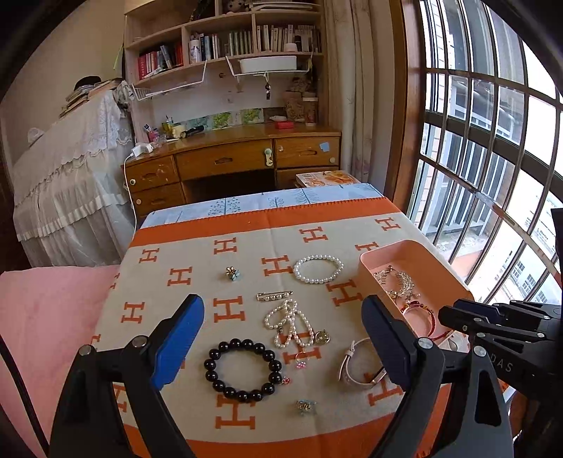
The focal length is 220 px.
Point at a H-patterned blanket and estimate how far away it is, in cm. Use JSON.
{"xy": [197, 247], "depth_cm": 41.4}
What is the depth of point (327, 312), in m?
0.285
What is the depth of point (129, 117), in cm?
96.0
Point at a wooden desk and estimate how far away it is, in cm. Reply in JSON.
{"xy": [232, 159], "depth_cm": 99.2}
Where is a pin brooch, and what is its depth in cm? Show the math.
Pixel: (274, 295)
Edge pixels: (256, 298), (290, 295)
Span in the image = sqrt((290 - 256)^2 + (298 - 295)^2) = 34 px
Actual span: about 5.1 cm
Distance = focal length * actual span / span in the image = 220 * 5.1 / 34 = 33.0 cm
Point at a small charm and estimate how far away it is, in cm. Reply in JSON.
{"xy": [304, 406], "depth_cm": 18.2}
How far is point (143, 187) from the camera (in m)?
0.987
